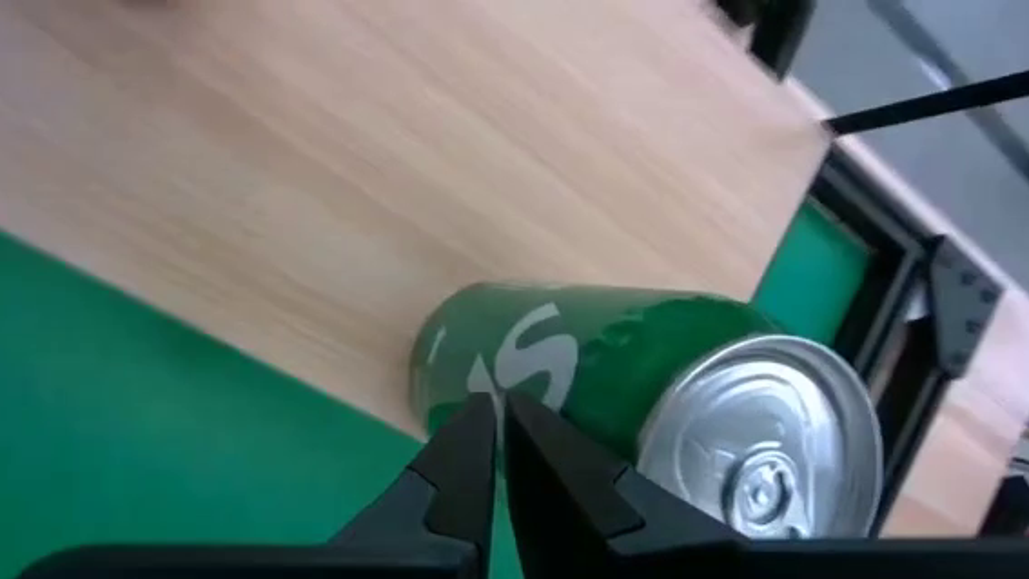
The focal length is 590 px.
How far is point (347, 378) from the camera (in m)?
0.202
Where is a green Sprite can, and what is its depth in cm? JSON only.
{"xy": [714, 398], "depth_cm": 10.8}
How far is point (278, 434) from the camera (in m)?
0.241
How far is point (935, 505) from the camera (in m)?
0.363
